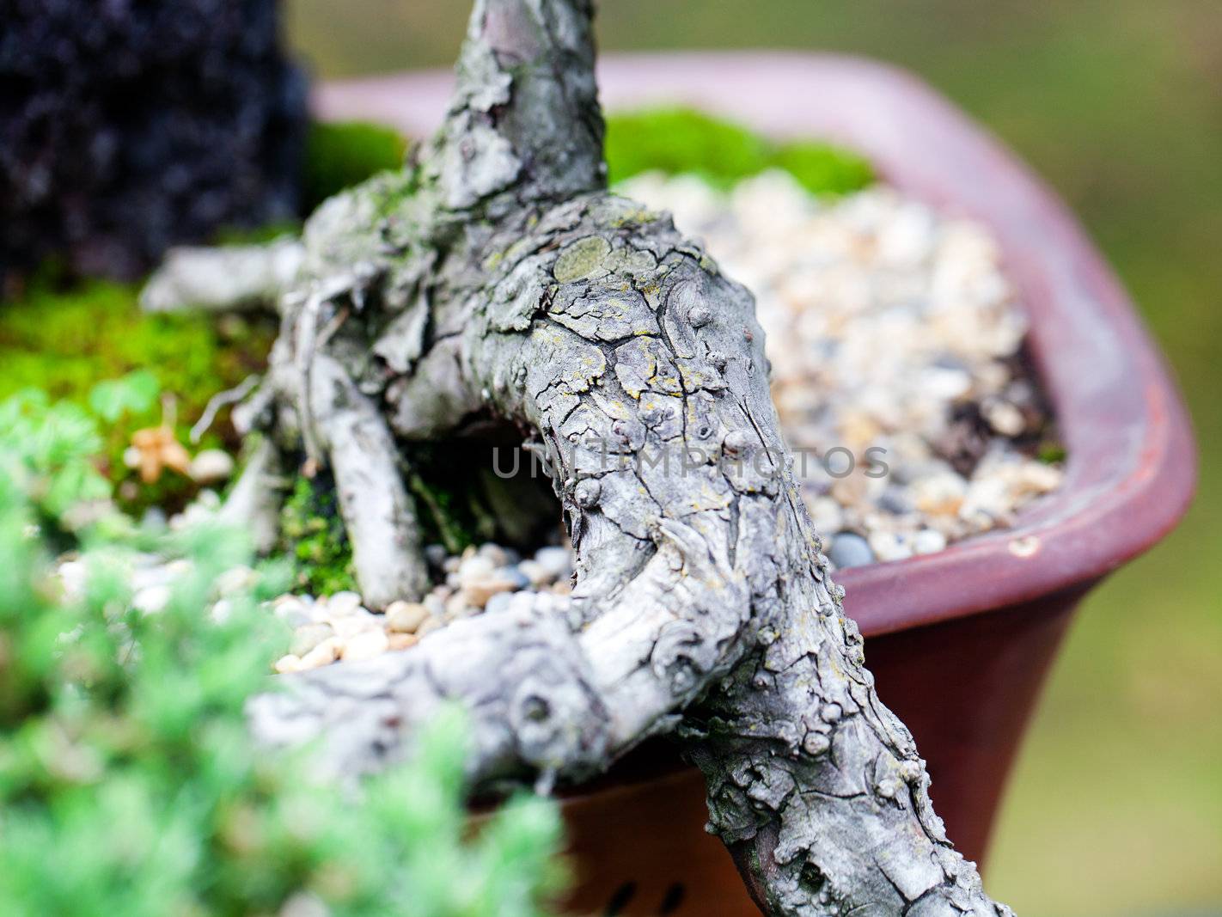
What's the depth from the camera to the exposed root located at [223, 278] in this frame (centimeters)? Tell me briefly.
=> That's 33.7 centimetres.
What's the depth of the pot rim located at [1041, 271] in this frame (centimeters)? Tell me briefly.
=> That's 36.4 centimetres.
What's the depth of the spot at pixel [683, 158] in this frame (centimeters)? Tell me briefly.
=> That's 43.2 centimetres.
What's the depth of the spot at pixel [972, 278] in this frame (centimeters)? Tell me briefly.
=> That's 37.4 centimetres.
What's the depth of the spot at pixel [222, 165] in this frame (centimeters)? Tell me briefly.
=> That's 37.3 centimetres.
